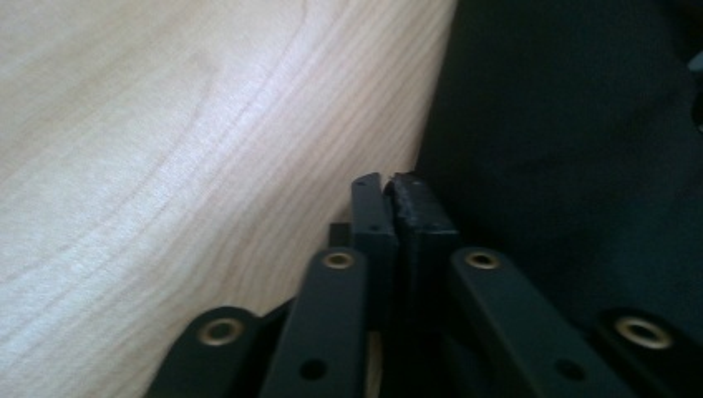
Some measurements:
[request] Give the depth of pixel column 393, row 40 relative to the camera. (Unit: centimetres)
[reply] 13.1 cm
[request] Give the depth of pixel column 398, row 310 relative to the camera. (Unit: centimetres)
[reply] 8.4 cm
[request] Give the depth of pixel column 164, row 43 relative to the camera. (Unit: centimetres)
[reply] 10.2 cm
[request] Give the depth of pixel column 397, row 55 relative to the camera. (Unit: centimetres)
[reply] 13.0 cm
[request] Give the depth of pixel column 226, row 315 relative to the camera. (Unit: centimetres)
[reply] 6.3 cm
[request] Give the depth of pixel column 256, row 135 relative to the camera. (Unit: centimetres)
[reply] 10.7 cm
